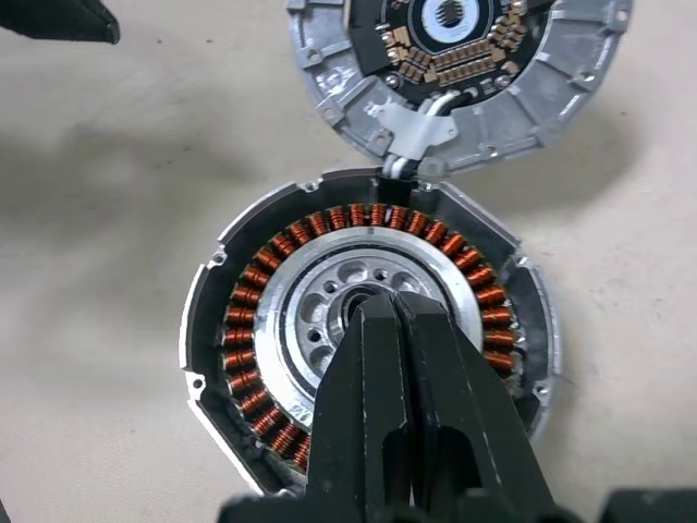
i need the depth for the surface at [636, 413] 12.2 centimeters.
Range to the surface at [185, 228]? 15.2 centimeters.
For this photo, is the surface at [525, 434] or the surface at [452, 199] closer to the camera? The surface at [525, 434].
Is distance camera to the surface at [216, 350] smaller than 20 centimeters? Yes.
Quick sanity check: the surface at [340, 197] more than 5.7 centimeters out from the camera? Yes.
